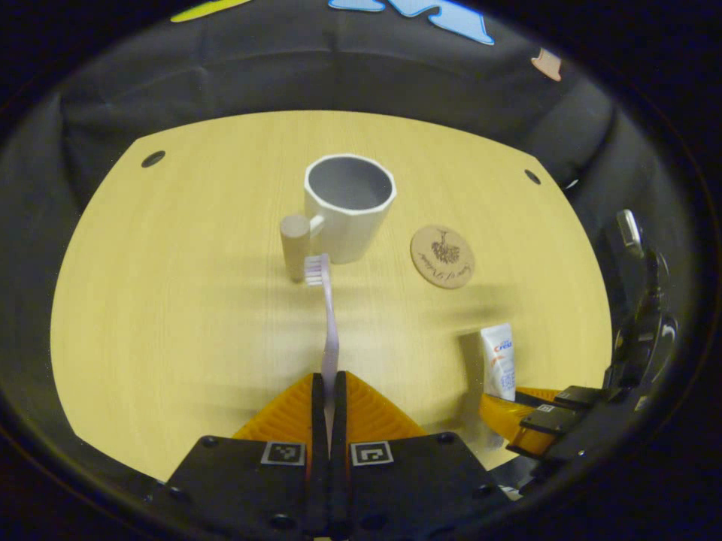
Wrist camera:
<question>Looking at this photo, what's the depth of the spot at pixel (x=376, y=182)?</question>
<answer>243 mm</answer>
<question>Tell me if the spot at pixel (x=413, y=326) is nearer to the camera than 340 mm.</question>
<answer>yes</answer>
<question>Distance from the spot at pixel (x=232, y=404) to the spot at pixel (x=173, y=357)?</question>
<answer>96 mm</answer>
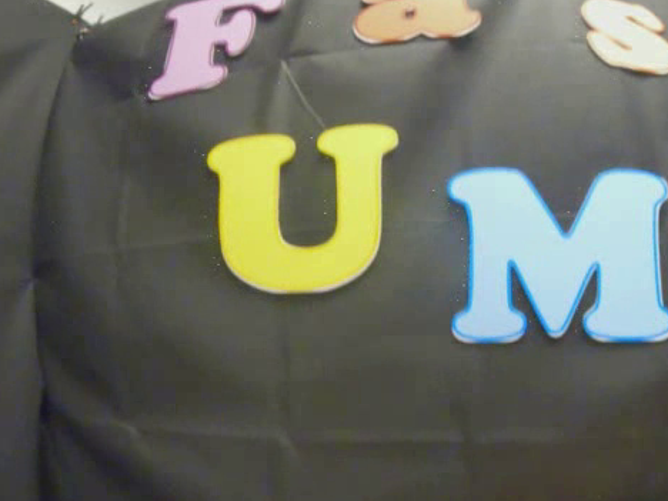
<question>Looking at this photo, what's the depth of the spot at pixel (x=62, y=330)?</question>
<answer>874 mm</answer>
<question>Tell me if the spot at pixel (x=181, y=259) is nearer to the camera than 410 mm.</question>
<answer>no</answer>
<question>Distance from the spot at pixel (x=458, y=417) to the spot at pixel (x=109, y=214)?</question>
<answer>833 mm</answer>
